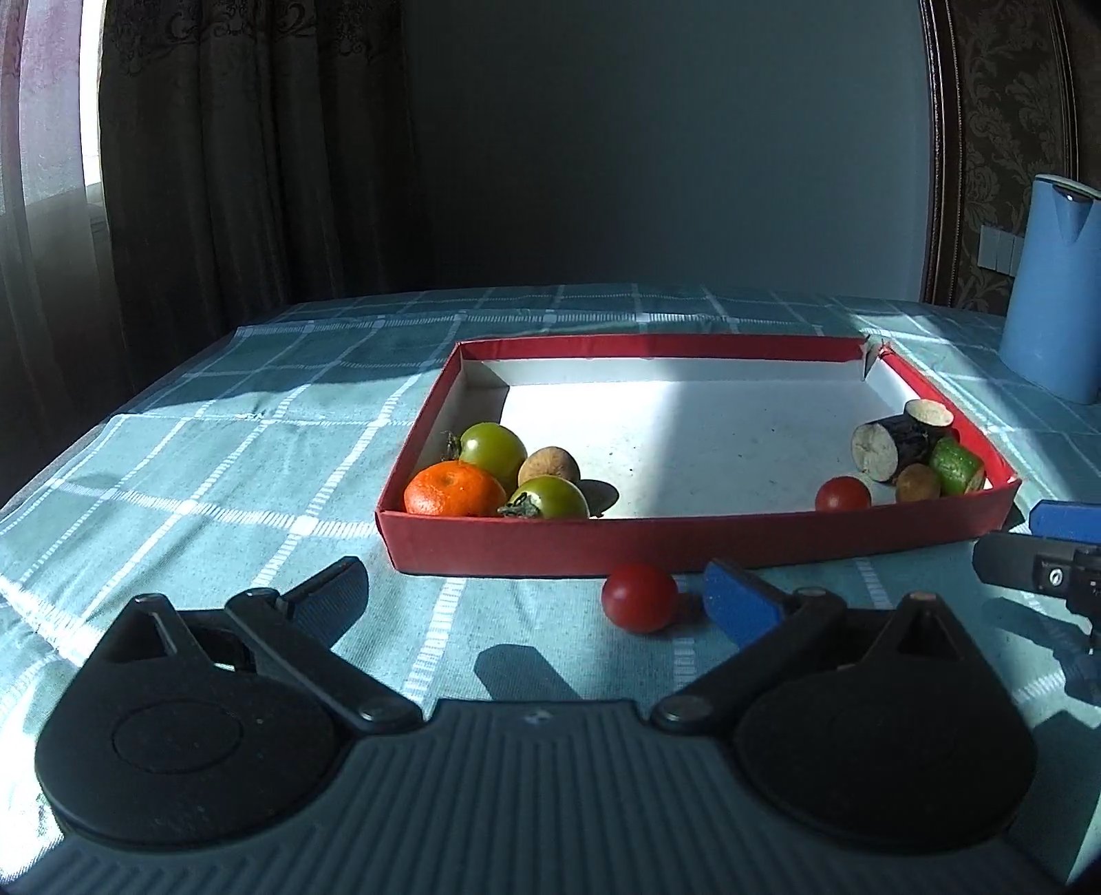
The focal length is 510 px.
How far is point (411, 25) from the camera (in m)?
0.997
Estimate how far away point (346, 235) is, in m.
1.077
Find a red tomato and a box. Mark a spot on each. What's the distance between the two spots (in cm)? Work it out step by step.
Red tomato: at (640, 597), depth ~ 16.8 cm
Box: at (716, 439), depth ~ 28.6 cm
Offset across the image ~ 8.7 cm
Depth offset = 28.6 - 16.8 = 11.8 cm
Straight-line distance = sqrt(offset across the image**2 + depth offset**2) = sqrt(8.7**2 + 11.8**2) = 14.7 cm
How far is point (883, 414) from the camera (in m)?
0.299
